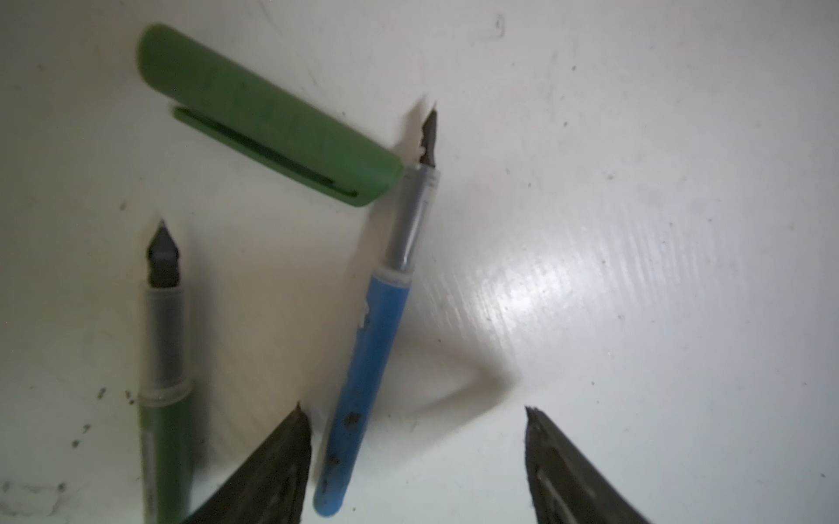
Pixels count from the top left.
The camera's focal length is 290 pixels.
If the blue pen at pixel [389, 288] were nudged slightly to the left from the camera's view, would the blue pen at pixel [389, 288] and the green pen at pixel [164, 395] end up closer together or further apart? -> closer together
With x increasing toward the image's left edge, which of the blue pen at pixel [389, 288] or the green pen at pixel [164, 395] has the smaller x? -> the blue pen
If rows were numbered upward starting from the bottom edge, which of the green pen at pixel [164, 395] or the blue pen at pixel [389, 288] would be in a lower-numbered row? -> the green pen
